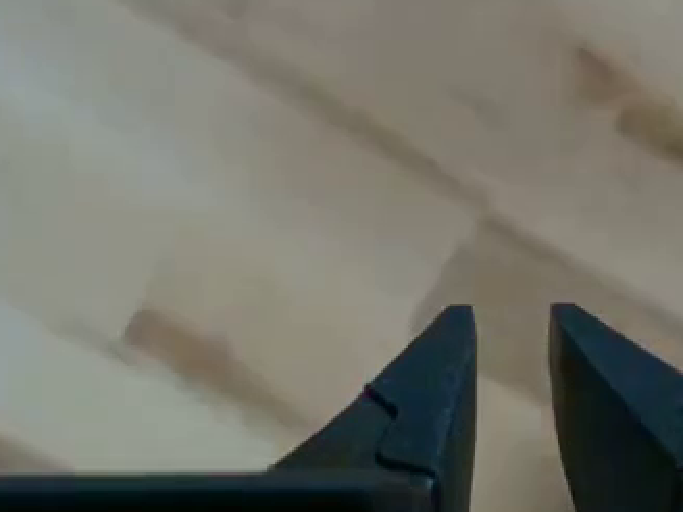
How far apart are the bench near <192, 150> and point <465, 165> in real space, point to point? Roughly is fine.
Answer: The 3D distance between the bench near <192, 150> and point <465, 165> comes to 7 centimetres.
How far apart are point <382, 429> and point <44, 84> in real space, point to point? Roughly is fine.
Answer: The 3D distance between point <382, 429> and point <44, 84> comes to 15 centimetres.
How far apart are point <125, 436> and point <232, 165> in real space, point to point? Roughly is fine.
Answer: The 3D distance between point <125, 436> and point <232, 165> comes to 9 centimetres.
How far apart are point <23, 148> and point <315, 277> in real space, point to point? Roughly is fine.
Answer: The 3D distance between point <23, 148> and point <315, 277> comes to 8 centimetres.
What is the depth value of point <382, 429>? Roughly is fine.
Answer: The distance from the camera to point <382, 429> is 7 centimetres.
